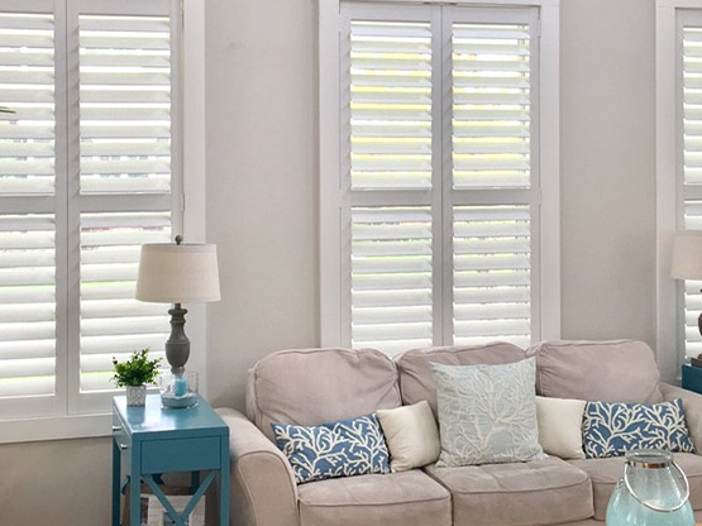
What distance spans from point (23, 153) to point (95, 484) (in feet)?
4.47

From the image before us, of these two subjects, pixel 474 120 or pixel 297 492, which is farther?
pixel 474 120

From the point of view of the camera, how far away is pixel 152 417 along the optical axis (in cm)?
410

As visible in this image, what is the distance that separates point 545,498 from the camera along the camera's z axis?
4148 millimetres

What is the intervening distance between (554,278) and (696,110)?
3.38 ft

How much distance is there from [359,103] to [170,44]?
0.82m

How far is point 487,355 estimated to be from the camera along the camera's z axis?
188 inches

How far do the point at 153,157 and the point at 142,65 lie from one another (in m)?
0.37

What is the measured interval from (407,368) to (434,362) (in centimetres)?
11

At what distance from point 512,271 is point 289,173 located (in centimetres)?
108

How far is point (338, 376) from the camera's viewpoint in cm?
458

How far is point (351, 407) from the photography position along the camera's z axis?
14.9 feet

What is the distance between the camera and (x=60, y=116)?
4.55 meters

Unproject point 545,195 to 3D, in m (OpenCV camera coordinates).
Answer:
(0.86, -0.30, 5.02)

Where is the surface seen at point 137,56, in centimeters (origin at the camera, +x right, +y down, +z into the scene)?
(-86, -83, 462)

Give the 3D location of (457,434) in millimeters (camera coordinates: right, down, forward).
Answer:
(413, 667, 4412)

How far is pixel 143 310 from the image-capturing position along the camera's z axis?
15.2 feet

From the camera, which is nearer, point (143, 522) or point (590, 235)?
point (143, 522)

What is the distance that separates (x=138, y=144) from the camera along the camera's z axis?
4632 mm

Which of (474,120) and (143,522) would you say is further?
(474,120)

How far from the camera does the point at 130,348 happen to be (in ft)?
15.2
